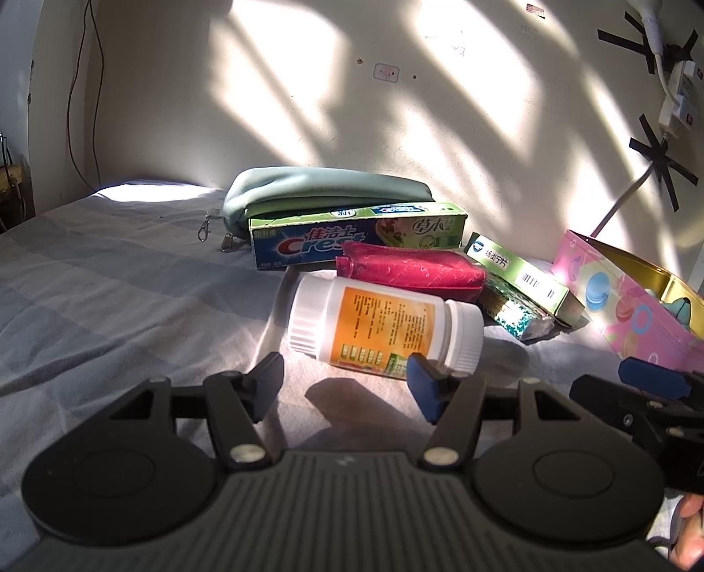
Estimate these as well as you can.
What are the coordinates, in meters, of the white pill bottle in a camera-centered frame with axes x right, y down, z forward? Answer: [0.005, 0.021, 0.167]
